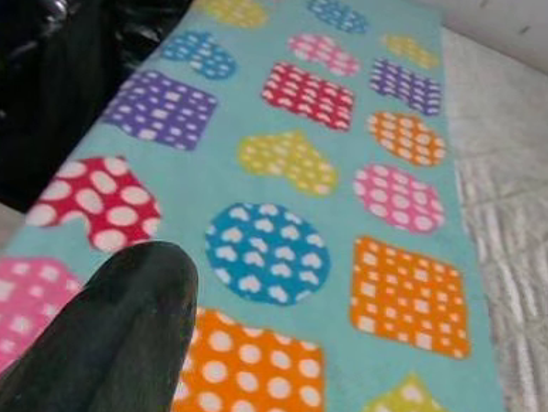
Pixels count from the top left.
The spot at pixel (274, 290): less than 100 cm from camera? yes
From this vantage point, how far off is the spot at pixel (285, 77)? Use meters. I'd estimate 0.851 m.
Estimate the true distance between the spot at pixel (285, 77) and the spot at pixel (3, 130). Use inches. Just about 18.8 in.
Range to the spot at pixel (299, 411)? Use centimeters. That's 44.7 cm.
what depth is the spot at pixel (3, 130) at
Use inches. The depth is 39.2 in.
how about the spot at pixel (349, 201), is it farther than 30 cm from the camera yes
